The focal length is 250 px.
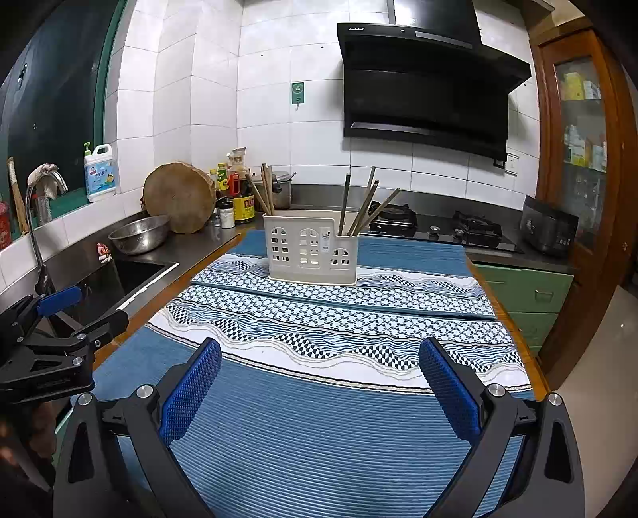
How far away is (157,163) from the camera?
93.7 centimetres

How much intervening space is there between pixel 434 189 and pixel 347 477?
1.326 metres

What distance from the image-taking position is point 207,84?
83.7cm

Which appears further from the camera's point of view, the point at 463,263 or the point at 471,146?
the point at 471,146

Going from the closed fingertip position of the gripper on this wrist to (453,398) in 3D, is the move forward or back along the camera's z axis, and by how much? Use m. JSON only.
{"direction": "back", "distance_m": 0.056}

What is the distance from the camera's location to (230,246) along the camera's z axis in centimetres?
76.0

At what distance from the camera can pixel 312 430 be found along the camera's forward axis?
23.4cm

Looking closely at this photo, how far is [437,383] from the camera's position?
8.8cm

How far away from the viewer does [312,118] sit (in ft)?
3.696

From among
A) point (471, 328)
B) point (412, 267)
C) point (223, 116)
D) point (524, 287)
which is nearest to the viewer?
point (471, 328)

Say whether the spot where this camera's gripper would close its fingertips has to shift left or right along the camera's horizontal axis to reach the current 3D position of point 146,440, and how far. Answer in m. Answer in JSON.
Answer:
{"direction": "left", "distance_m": 0.049}

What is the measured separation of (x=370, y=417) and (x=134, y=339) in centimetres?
40.9

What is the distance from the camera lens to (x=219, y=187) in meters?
1.038

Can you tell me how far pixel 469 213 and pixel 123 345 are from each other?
1.515 meters

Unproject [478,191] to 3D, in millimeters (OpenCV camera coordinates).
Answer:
(897, -443, 1107)

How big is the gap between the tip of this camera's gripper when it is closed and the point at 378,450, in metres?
0.186

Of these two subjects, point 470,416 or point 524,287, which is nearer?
point 470,416

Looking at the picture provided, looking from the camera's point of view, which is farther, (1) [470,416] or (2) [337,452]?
(2) [337,452]

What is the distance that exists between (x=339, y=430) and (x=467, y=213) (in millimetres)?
1311

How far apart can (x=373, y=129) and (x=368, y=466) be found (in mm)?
1266

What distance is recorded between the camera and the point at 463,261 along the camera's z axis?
1.967 ft

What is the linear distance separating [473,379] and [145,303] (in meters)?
0.611

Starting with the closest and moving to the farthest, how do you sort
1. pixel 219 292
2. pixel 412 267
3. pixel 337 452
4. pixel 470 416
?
pixel 470 416, pixel 337 452, pixel 219 292, pixel 412 267

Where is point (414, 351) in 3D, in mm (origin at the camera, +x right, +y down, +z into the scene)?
(144, 121, 335)

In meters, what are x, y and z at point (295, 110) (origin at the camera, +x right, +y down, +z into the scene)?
(-0.121, -0.871, 1.119)

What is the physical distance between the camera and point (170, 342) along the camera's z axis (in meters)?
0.349

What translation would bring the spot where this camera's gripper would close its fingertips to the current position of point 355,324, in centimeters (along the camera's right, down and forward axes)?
(6.2, 5.4, 27.5)
